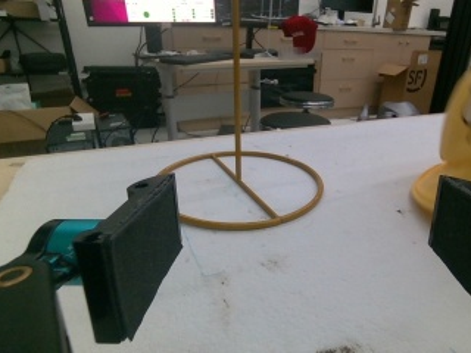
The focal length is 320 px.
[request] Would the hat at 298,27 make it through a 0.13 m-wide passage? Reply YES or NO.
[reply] NO
